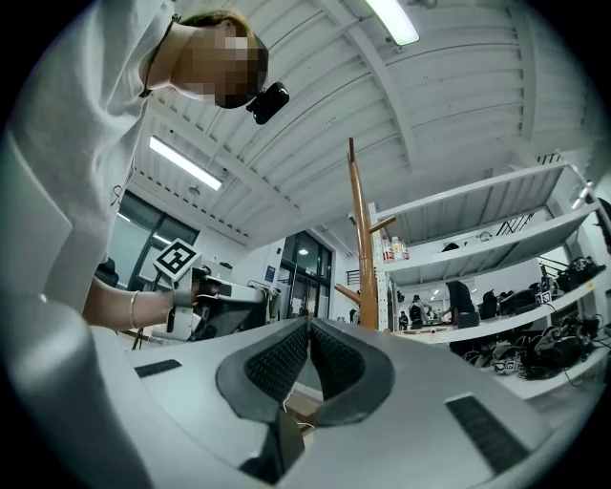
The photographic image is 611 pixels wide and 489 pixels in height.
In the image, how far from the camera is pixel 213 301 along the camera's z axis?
0.197 metres

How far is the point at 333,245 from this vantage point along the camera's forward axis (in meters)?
6.180

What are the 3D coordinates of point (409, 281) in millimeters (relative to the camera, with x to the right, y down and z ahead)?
(827, 298, 1014)

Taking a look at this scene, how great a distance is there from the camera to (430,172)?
1.361 metres

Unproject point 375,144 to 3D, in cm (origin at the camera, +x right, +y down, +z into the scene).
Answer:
(80.8, -118.3, 141.4)

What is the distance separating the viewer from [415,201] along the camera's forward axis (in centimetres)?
85.7

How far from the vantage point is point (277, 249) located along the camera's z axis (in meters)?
4.353

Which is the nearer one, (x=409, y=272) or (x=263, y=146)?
(x=409, y=272)

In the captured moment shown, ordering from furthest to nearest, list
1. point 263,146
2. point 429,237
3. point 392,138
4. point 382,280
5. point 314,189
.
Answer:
point 314,189 > point 263,146 > point 392,138 > point 429,237 > point 382,280

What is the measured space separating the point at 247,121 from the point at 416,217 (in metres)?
2.020

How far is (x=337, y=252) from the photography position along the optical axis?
6.383 m

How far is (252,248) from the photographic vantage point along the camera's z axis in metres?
3.519

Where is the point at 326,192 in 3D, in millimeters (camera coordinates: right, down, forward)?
(308, -818, 2175)

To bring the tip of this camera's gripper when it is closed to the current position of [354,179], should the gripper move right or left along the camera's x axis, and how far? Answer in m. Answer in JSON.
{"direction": "right", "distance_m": 0.165}

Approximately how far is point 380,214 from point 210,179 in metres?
2.065

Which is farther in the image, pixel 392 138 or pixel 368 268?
pixel 392 138

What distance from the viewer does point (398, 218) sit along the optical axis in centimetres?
100.8

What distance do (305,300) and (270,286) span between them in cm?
178.8

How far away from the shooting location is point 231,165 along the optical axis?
5.540 feet

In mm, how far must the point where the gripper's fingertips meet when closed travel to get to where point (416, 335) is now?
822

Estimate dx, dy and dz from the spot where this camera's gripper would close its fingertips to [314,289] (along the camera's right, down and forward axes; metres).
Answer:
(0.296, 1.747, 5.481)

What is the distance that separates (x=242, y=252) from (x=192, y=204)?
5.417 feet

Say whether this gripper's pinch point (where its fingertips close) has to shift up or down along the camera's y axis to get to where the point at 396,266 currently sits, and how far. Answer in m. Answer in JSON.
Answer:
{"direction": "down", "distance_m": 0.079}

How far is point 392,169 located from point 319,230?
151.79 inches

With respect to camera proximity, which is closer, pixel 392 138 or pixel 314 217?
pixel 392 138

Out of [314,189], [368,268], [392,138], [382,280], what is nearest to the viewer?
[368,268]

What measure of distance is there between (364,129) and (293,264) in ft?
14.019
